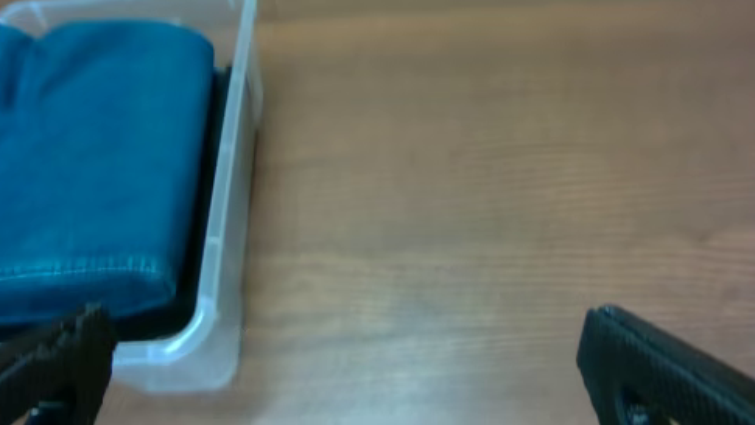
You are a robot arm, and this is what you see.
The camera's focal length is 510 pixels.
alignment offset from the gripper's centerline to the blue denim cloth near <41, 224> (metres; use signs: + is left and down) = [0.21, 0.12]
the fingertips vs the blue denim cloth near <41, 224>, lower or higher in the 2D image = lower
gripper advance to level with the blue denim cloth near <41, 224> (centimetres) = 22
